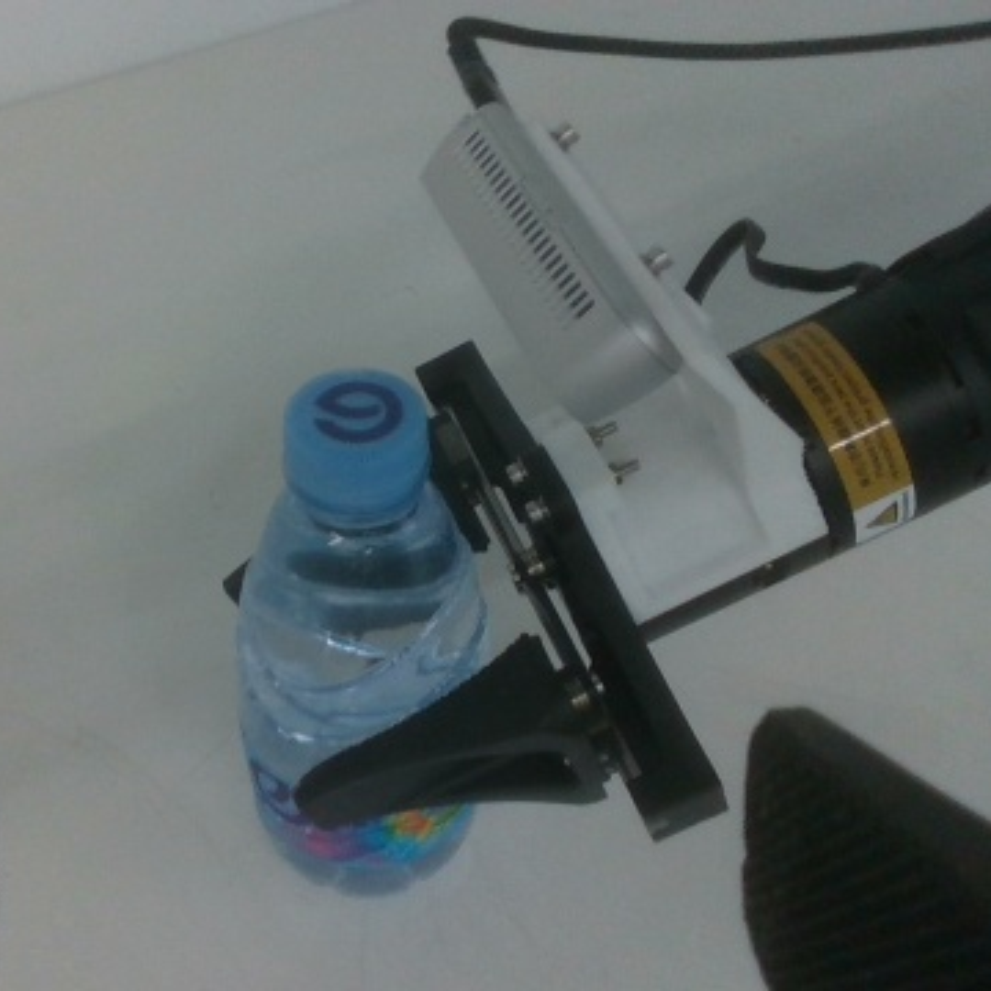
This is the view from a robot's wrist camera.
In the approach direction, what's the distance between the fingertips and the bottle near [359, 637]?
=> 0.153 m
